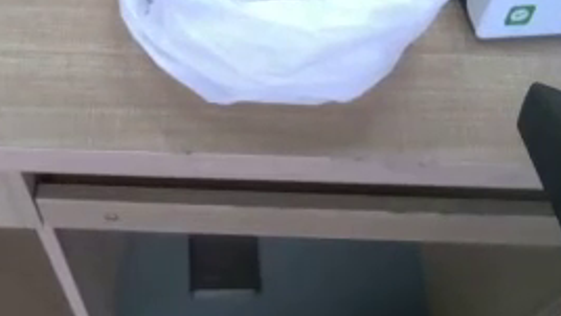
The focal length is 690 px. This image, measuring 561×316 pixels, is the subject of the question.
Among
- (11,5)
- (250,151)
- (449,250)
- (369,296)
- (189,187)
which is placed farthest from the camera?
(369,296)

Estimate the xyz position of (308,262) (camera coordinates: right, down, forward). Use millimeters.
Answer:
(43, 173, 1152)

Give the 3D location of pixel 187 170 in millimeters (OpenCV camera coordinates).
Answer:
(-59, 8, 425)

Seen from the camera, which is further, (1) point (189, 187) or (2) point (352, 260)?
(2) point (352, 260)

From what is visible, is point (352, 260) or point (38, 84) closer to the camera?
point (38, 84)

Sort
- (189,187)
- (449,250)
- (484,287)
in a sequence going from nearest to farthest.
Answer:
(189,187) < (484,287) < (449,250)

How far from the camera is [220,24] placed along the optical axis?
36.4 cm

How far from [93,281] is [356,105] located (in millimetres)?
475

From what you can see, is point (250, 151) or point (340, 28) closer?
point (340, 28)

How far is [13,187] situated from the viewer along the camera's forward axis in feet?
1.537

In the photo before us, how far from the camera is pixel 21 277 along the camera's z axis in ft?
3.127

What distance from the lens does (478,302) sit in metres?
0.940

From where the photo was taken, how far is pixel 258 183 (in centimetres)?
50.2

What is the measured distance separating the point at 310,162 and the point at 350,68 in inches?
2.60

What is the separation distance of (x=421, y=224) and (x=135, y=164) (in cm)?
24.1

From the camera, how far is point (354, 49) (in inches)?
14.96

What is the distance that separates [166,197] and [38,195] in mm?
94

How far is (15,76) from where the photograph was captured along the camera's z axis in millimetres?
424

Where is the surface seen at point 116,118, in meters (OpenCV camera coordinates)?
(-0.103, -0.024, 0.419)

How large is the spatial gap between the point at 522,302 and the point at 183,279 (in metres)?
0.519

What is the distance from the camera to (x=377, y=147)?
43.6 cm

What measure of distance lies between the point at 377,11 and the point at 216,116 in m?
0.125

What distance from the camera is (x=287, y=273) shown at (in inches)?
44.79
